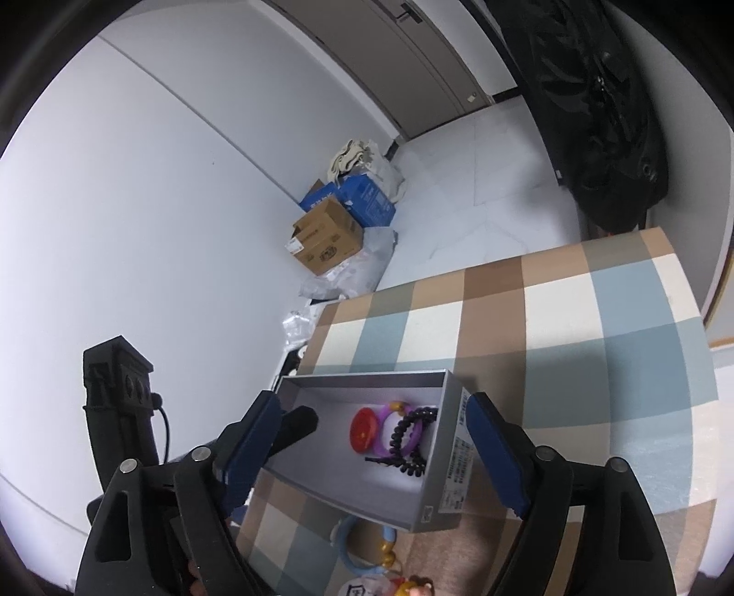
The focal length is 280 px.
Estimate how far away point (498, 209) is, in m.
0.94
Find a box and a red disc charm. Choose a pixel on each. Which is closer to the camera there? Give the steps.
Box: pixel (327, 234), depth ≈ 108.7 cm
Red disc charm: pixel (363, 431), depth ≈ 23.5 cm
Depths: 23.5 < 108.7
Closer to the camera: red disc charm
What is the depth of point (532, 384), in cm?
17.6
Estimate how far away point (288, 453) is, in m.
0.26
